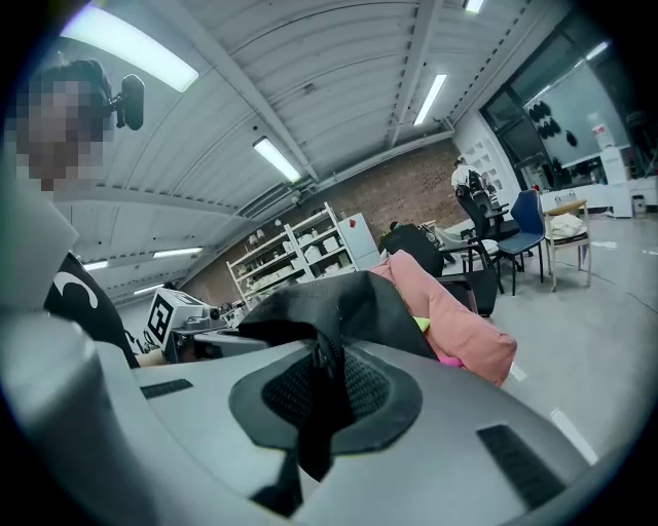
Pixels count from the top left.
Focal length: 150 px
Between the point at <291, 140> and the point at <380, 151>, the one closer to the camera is the point at <291, 140>.
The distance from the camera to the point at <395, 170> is 11.2 feet.
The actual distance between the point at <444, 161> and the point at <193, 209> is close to 19.1 feet.
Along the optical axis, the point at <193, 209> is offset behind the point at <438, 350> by 5.2 feet.
